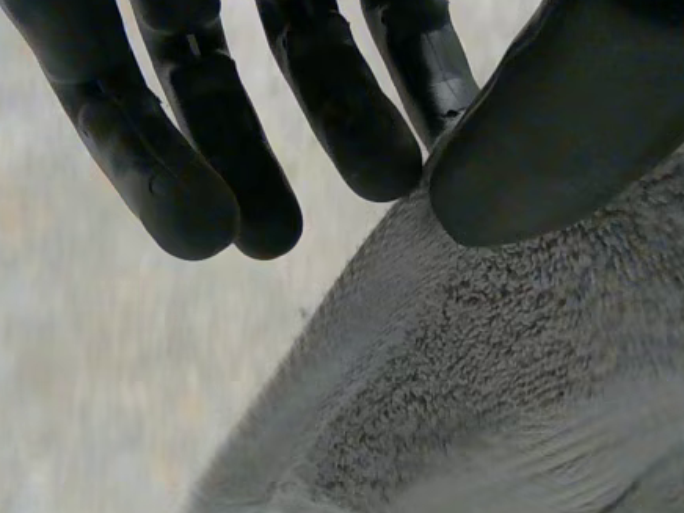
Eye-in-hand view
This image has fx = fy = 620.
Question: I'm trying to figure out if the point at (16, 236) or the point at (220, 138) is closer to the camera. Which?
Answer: point at (220, 138)

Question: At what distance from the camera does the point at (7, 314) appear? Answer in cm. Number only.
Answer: 56.2

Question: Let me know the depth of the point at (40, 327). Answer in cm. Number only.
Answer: 56.6

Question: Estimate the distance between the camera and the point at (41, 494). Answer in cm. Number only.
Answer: 56.0

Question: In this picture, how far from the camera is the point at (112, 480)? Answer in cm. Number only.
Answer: 57.0

